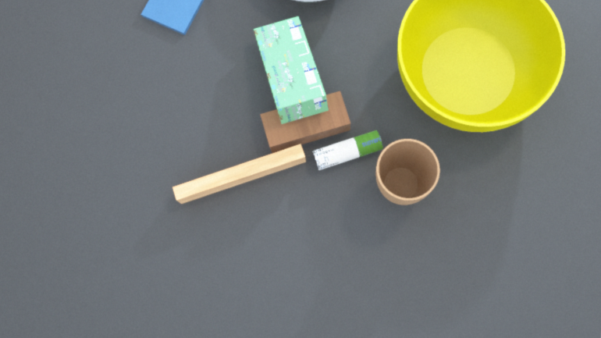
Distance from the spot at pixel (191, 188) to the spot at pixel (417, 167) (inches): 9.0 inches
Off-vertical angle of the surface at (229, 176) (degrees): 90 deg
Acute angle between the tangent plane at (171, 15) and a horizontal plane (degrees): 0 deg
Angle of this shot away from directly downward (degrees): 13 deg
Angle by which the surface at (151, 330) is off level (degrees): 0 deg
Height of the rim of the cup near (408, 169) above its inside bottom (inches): 2.8 inches
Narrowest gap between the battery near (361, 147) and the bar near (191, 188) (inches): 0.4 inches
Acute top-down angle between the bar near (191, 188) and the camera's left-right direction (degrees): 18 deg
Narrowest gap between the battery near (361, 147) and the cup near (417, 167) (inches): 0.7 inches
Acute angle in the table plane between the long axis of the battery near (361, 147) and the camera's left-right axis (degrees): 18 deg
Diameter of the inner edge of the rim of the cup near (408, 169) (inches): 2.1 inches
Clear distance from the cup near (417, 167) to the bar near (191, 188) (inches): 3.0 inches
